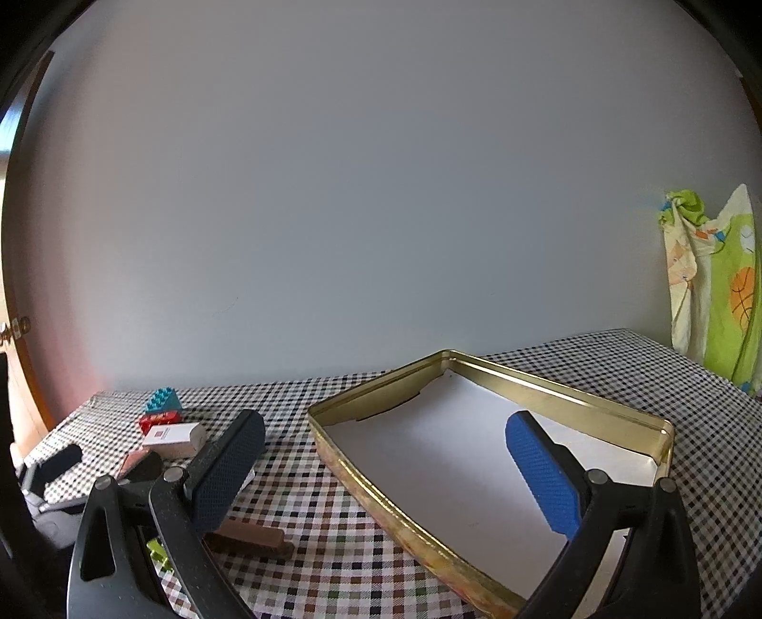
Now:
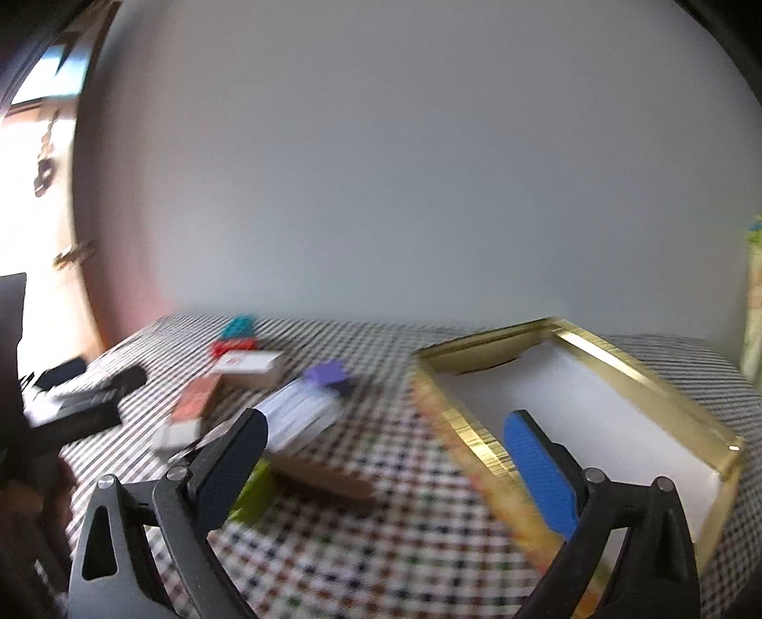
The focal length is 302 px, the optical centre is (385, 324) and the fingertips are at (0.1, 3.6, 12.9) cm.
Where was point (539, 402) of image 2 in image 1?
[444, 432]
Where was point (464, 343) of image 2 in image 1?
[361, 390]
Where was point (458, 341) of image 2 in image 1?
[354, 389]
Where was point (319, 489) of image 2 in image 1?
[244, 542]
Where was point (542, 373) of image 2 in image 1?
[445, 403]
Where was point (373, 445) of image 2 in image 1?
[287, 498]
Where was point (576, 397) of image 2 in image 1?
[481, 421]
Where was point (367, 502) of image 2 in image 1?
[287, 548]
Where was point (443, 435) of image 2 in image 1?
[344, 481]
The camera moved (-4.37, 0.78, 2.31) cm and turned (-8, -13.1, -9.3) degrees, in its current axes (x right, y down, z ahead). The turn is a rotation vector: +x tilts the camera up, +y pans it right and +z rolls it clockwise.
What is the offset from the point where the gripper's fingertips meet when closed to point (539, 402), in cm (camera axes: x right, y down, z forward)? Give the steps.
Same point in image 1: (444, 432)
Lens distortion: too large to triangulate
Estimated depth: about 25.7 cm
Right of the camera: about 14.9 cm
Down from the camera: about 7.5 cm
From the fingertips = (right, down, depth) - fingertips = (14.9, 7.5, 25.7) - (0.1, 3.6, 12.9) = (14.8, 3.9, 12.8) cm
Would closing now pinch that exact spot? no
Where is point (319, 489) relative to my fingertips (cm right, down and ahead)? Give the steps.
Same point in image 1: (244, 542)
Lens distortion: too large to triangulate
Estimated depth: about 18.5 cm
Right of the camera: about -4.6 cm
Down from the camera: about 11.6 cm
From the fingertips = (right, down, depth) - fingertips = (-4.6, 11.6, 18.5) - (0.1, 3.6, 12.9) = (-4.7, 8.0, 5.6) cm
Would closing now pinch that exact spot? no
